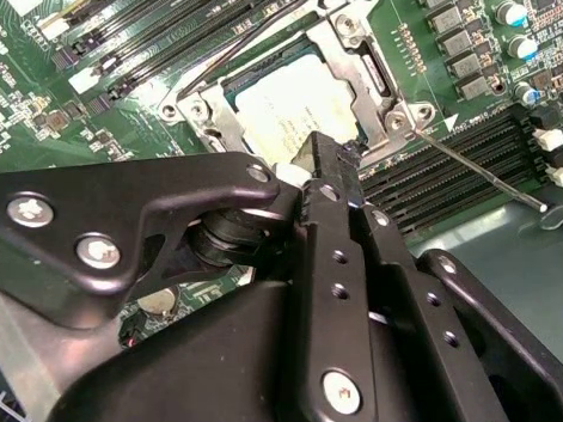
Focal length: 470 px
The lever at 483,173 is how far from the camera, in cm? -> 21.4 centimetres
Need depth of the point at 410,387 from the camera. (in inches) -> 3.2 inches
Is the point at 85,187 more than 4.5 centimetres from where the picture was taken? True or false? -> true
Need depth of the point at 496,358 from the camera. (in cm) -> 9.9 centimetres
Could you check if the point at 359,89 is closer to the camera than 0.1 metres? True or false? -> false
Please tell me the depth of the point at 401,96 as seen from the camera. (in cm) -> 19.3 centimetres
